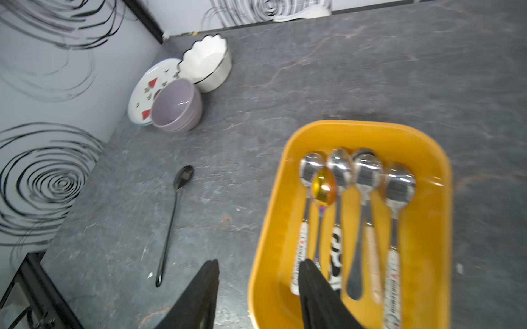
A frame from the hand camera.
[request] Give the distance from the end effector fingertips to the spoon seen at 184,176.
[reply] roughly 0.327 metres
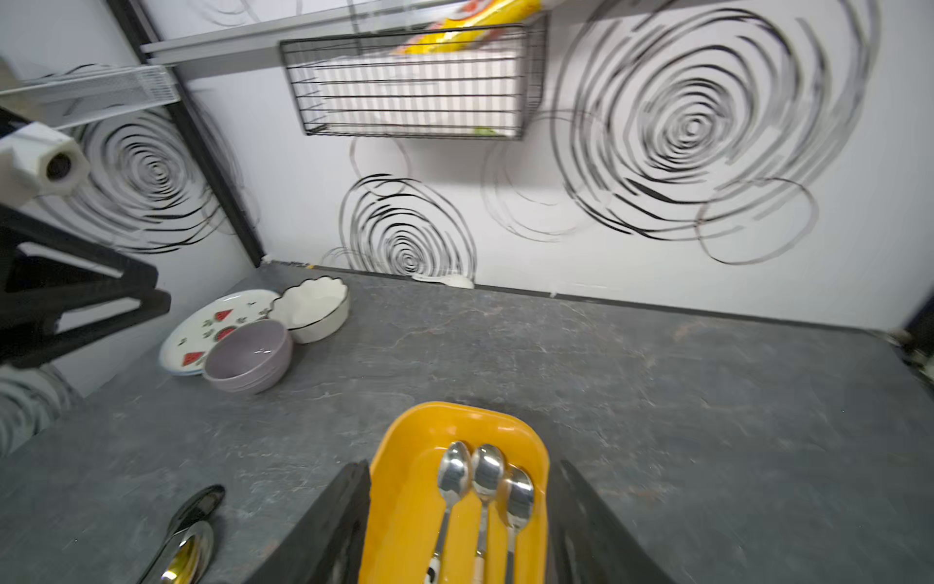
[request] Give the distance from the end effector fingertips to the spoon seen at 455,461.
[reply] roughly 0.276 metres
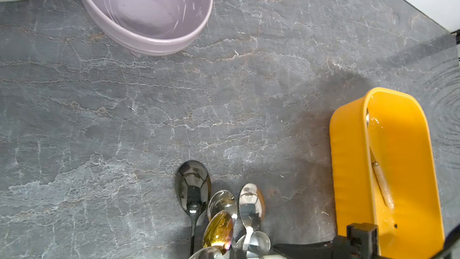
[request] Give the distance from the end effector fingertips to the spoon seen at 194,187.
[reply] roughly 0.139 metres
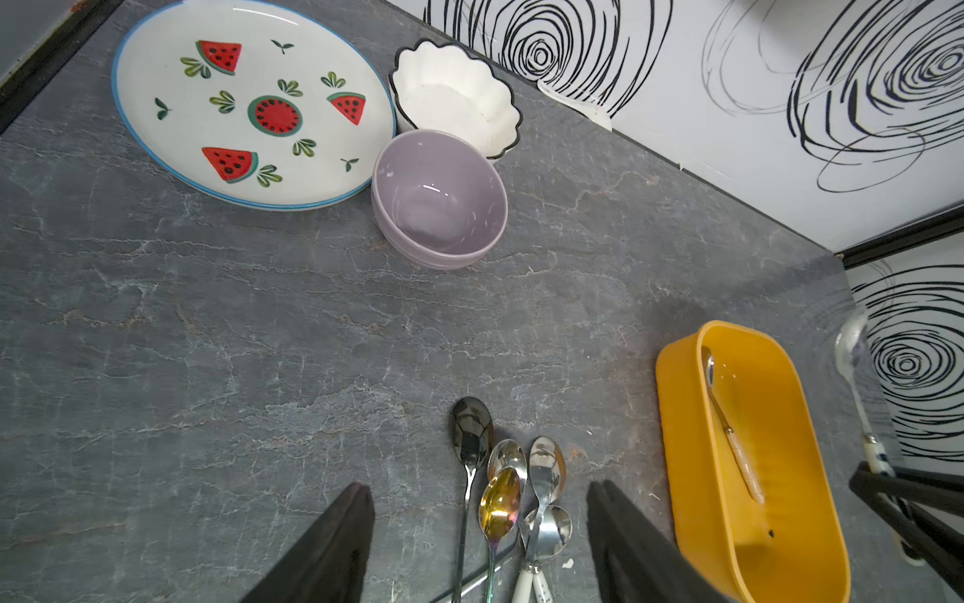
[request] Give the distance from the end effector fingertips to the silver spoon seen at 547,463.
[reply] roughly 0.235 metres
